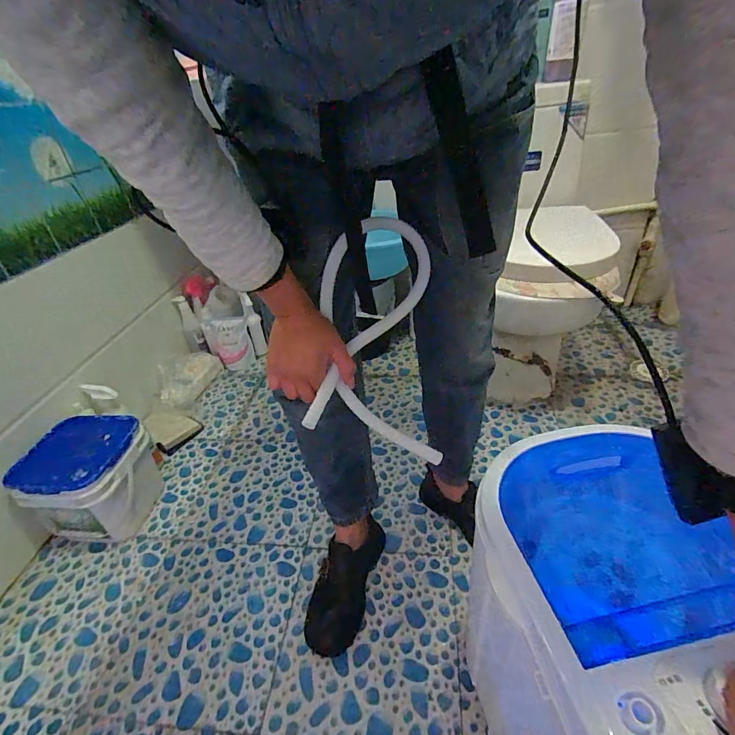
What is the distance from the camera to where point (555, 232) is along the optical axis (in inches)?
45.54

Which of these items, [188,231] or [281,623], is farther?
[281,623]

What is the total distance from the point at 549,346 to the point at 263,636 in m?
0.982

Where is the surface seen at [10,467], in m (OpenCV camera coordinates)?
(-0.753, 0.211, 0.835)

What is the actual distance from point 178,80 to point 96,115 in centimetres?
6.9

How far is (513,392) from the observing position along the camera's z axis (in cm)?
120.1

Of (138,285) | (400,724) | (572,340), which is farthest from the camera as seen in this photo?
(572,340)

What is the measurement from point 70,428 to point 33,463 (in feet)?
0.357

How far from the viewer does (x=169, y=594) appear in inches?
31.11

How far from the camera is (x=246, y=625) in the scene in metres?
0.729

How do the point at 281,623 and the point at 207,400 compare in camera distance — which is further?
the point at 207,400

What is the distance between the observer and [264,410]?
4.116 ft

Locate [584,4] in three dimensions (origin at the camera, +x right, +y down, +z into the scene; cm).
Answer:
(56.7, -94.8, 103.3)

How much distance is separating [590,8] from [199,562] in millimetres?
1657

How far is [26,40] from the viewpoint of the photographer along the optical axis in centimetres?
21.7

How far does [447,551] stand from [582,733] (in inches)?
21.89

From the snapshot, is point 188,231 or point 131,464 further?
point 131,464

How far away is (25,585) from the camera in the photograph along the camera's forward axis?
2.781ft

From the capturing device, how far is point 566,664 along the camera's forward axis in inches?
11.56

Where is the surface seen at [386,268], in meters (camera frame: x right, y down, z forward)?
(0.025, -0.135, 0.538)

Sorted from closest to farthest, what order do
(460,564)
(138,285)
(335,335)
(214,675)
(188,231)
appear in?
(188,231) < (335,335) < (214,675) < (460,564) < (138,285)

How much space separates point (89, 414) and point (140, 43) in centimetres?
100.1

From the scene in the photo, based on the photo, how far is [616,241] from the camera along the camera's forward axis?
1.027 m
